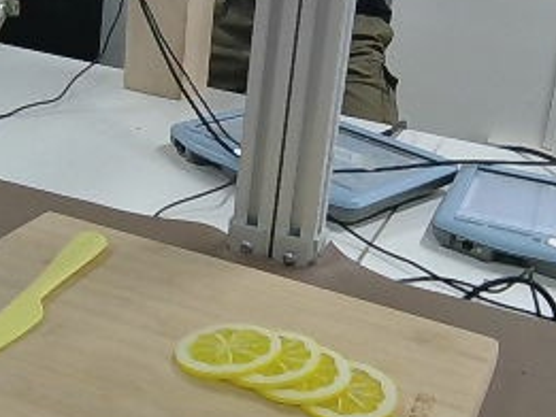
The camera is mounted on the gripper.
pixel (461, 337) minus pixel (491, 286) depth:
-323 mm
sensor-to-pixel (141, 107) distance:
1348 mm
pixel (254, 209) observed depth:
695 mm
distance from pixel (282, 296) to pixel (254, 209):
86 mm
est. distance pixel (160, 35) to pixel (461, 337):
807 mm
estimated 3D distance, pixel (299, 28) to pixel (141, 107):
737 mm
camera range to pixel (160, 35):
1306 mm
